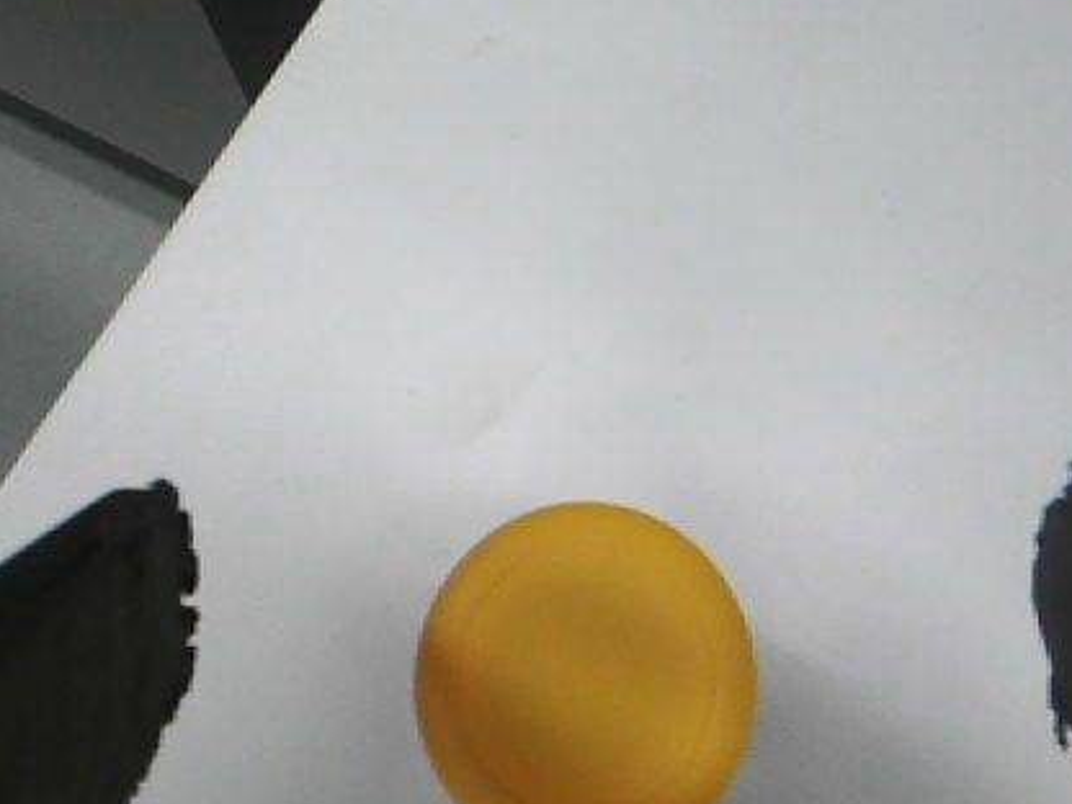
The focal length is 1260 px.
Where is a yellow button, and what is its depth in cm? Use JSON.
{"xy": [588, 666], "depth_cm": 14.3}
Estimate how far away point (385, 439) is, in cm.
22.7
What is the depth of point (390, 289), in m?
0.237
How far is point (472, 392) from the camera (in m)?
0.231
